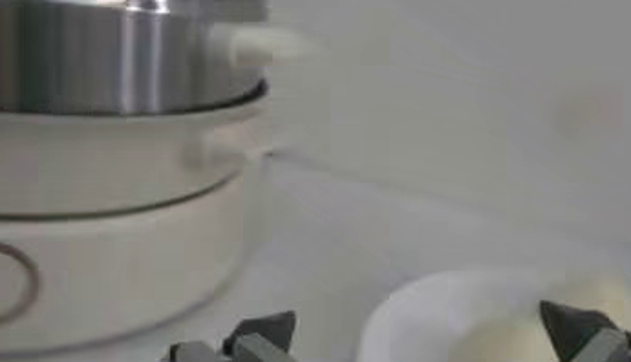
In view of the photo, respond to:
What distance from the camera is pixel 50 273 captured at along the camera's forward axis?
0.33 meters

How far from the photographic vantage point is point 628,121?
0.60m

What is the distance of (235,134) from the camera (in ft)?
1.25

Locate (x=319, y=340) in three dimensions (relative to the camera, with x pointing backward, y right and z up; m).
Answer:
(-0.431, 0.004, -0.113)

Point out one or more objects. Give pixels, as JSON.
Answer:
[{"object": "baozi", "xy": [500, 344]}]

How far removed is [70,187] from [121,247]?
0.04 m

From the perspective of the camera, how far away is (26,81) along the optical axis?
29.5 cm

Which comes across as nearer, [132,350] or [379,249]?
[132,350]

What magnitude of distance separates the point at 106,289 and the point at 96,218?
0.04 m

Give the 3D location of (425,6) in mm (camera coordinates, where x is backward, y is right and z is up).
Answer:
(-666, 124, 196)

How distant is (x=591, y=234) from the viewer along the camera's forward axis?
2.065 feet

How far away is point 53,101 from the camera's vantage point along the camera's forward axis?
0.989 feet

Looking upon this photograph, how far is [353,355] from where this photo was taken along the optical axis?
420mm

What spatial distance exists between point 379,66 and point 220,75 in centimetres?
36.4

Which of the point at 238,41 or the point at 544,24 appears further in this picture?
the point at 544,24

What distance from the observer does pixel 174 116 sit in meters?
0.34

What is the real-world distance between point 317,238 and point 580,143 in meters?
0.30

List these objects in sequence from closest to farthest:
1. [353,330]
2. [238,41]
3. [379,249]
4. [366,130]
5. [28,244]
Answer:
[28,244] → [238,41] → [353,330] → [379,249] → [366,130]
